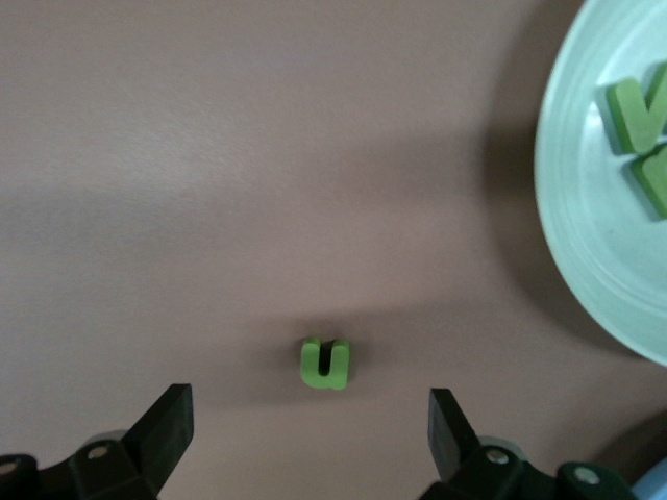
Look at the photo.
- How far must you still advance to be level with the green plate near (585,224), in millimeters? Leave out the unit. Not visible? Then just say "can't see it".
= 20
